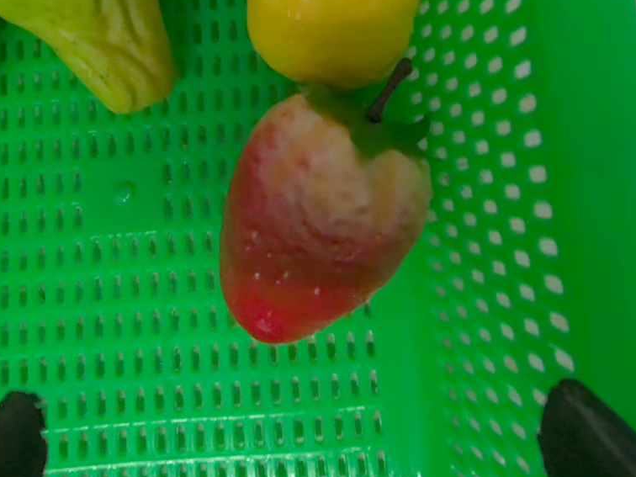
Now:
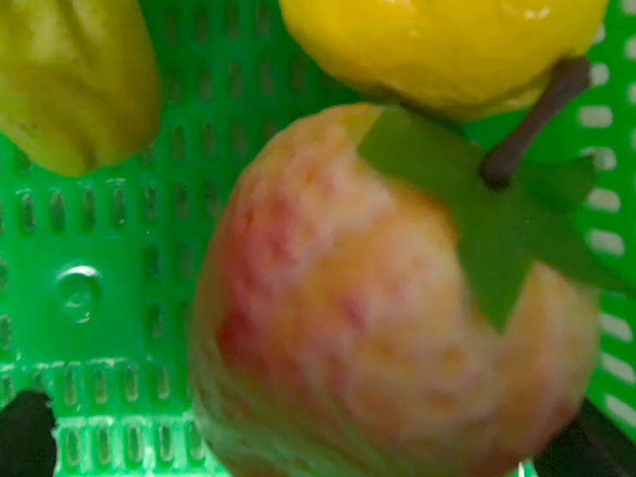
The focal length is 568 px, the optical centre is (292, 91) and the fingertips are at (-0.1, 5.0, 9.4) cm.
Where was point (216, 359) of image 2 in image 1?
[237, 201]
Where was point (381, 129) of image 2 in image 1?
[315, 93]
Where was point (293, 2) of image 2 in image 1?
[259, 31]
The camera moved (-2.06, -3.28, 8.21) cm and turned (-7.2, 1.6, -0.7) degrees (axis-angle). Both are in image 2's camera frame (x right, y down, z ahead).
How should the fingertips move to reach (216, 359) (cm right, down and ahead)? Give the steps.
Same point in image 1: (237, 201)
Lens distortion: small
Without the rotation = (237, 201) rotated by (7.2, -1.6, 0.7) degrees = (221, 128)
Disparity in y = 128 - 359 = -231 px
Pixels from centre = 128 - 91 = 37 px
Depth = (focal length * move down - pixels from centre * move ahead) / disparity = (568 * (-3.28) - 37 * 8.21) / (-231) = (-1863.04 - 303.77) / (-231) = -2166.81 / (-231) = 9.4 cm
Right of the camera ~ -1.3 cm
Down from the camera ~ 4.1 cm
Offset = (right, down, depth) - fingertips = (-1.3, 4.1, 9.4) - (-0.1, 5.0, 9.4) = (-1.2, -0.9, 0.0) cm
Between the fingers? yes
